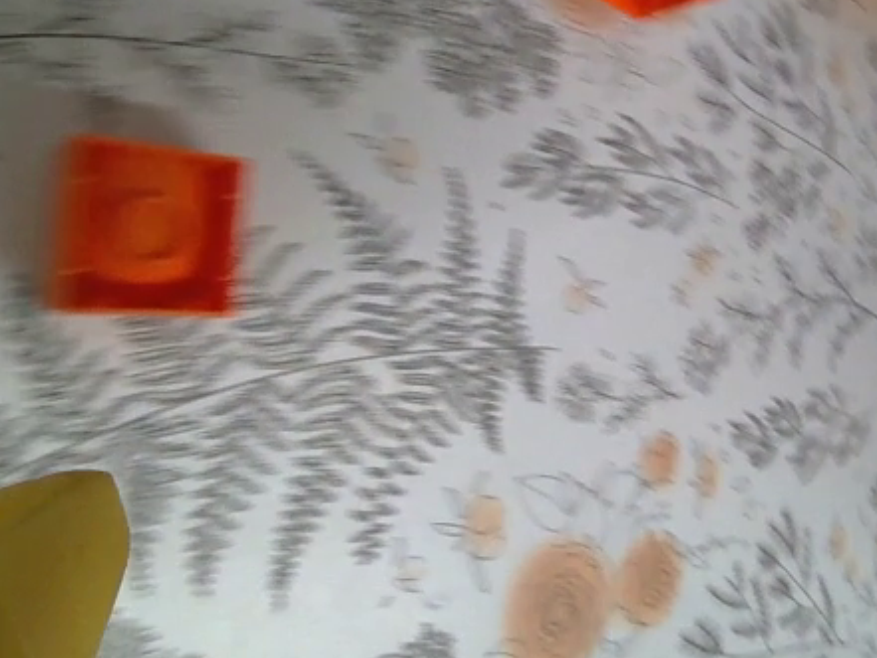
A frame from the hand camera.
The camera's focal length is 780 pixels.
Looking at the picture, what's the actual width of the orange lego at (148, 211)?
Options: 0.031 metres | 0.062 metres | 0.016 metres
0.031 metres
